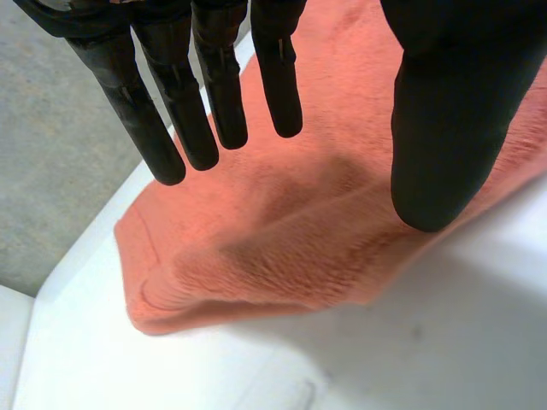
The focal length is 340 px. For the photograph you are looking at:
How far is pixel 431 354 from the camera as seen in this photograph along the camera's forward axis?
0.382 ft

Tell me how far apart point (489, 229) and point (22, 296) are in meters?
0.673

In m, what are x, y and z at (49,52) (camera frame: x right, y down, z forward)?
(-0.349, -0.242, 0.517)

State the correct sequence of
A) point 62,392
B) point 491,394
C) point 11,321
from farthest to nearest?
1. point 11,321
2. point 62,392
3. point 491,394

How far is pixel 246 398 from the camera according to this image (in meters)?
0.159

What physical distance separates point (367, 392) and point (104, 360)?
242mm

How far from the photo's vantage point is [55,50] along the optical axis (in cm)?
51.9

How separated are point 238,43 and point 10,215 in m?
0.503

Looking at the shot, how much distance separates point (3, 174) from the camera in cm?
52.8

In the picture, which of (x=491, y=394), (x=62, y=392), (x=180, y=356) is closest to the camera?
(x=491, y=394)

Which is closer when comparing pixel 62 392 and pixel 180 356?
pixel 180 356

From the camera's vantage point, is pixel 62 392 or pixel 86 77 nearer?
pixel 62 392

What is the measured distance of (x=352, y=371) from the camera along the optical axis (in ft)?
0.432

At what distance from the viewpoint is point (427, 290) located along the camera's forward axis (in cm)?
13.0

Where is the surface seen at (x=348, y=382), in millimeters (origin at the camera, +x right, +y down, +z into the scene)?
(29, 68, 130)

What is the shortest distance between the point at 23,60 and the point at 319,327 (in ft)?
1.970

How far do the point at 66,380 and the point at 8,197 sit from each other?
0.376 meters

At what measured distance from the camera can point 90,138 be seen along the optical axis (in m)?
0.574

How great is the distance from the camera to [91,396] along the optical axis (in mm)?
259

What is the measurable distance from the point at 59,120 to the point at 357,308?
1.931 ft

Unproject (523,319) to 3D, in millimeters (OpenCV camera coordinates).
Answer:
(79, 36, 106)

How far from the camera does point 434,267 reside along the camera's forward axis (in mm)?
133

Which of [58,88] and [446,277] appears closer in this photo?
[446,277]
